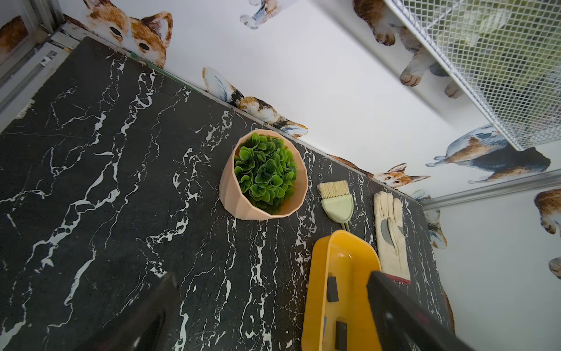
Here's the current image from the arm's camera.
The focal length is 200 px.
Q1. Please report the distance between the fingertips and the pink plant pot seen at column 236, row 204.
A1. roughly 20.8 centimetres

Q2. need to line the fingers up with the dark grey eraser seen at column 332, row 291, which way, left or right?
A2. right

Q3. In the gripper frame, how far must I translate up or down so I'm aligned with the dark grey eraser seen at column 332, row 291?
A3. down by 31.0 centimetres

Q4. how much further forward from the gripper tips to the dark grey eraser seen at column 332, row 291
A4. roughly 20.0 centimetres

